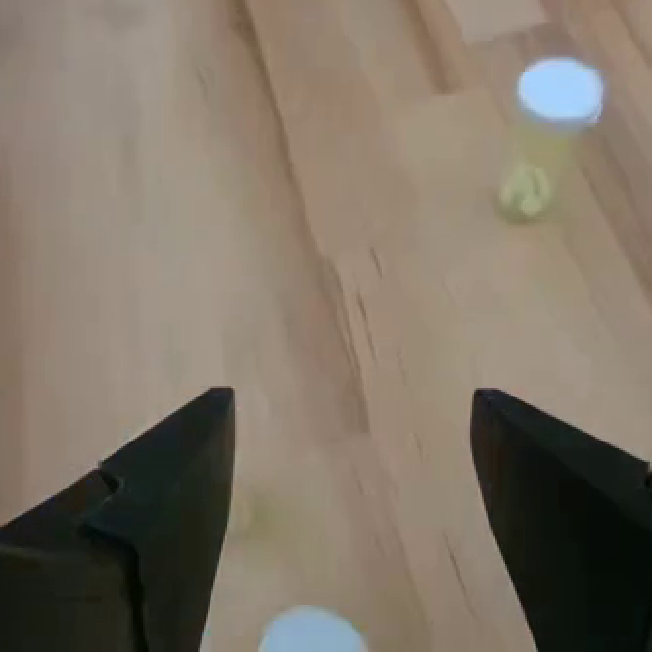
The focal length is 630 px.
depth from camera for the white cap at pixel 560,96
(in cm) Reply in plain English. In camera coordinates, the white cap at pixel 560,96 has a depth of 20.1 centimetres.
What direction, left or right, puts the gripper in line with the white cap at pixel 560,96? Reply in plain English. To grasp the white cap at pixel 560,96, the jaws have to slide right.
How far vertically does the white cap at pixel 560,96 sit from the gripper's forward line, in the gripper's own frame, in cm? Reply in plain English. The up/down move of the end effector in its own frame that lines it up with the white cap at pixel 560,96 is 4.6 centimetres up.
